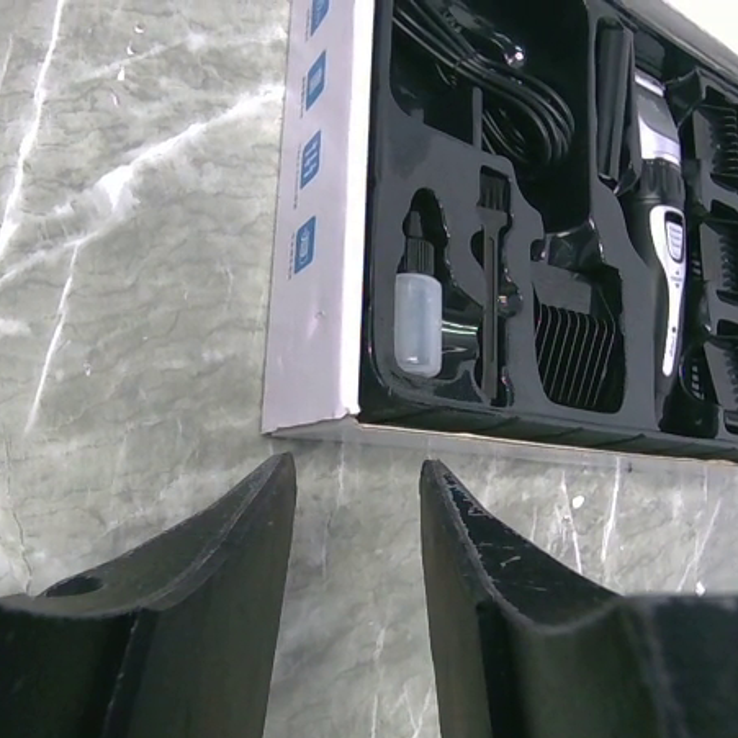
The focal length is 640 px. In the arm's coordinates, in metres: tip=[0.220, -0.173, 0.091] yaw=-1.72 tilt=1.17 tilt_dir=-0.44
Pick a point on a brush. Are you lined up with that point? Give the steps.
Brush: at (491, 270)
Going straight down, the gripper lands at: (231, 486)
Error right in the picture: about 0.067 m
Error up in the picture: about 0.074 m
Picture right, in the arm's axes = (cos(yaw), sin(yaw)) = (cos(-1.72), sin(-1.72)) = (-0.149, -0.989)
Picture up, in the arm's axes = (-sin(yaw), cos(yaw)) = (0.989, -0.149)
Move = error right * picture right + error up * picture up = 0.067 * (-0.149, -0.989) + 0.074 * (0.989, -0.149) = (0.063, -0.077) m
New position = tip + move = (0.220, -0.173) + (0.063, -0.077) = (0.283, -0.250) m
Length of the move = sqrt(0.063^2 + (-0.077)^2) = 0.099 m
Lined up (within 0.02 m)? 0.099 >= 0.02, so no
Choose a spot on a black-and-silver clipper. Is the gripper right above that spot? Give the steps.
Black-and-silver clipper: at (663, 213)
Going straight down, the gripper lands at: (231, 486)
Error right in the picture: about 0.170 m
Error up in the picture: about 0.125 m
Picture right, in the arm's axes = (cos(yaw), sin(yaw)) = (cos(-1.72), sin(-1.72)) = (-0.149, -0.989)
Picture up, in the arm's axes = (-sin(yaw), cos(yaw)) = (0.989, -0.149)
Move = error right * picture right + error up * picture up = 0.170 * (-0.149, -0.989) + 0.125 * (0.989, -0.149) = (0.098, -0.187) m
New position = tip + move = (0.220, -0.173) + (0.098, -0.187) = (0.318, -0.360) m
Length of the move = sqrt(0.098^2 + (-0.187)^2) = 0.211 m
Lined up (within 0.02 m)? 0.211 >= 0.02, so no
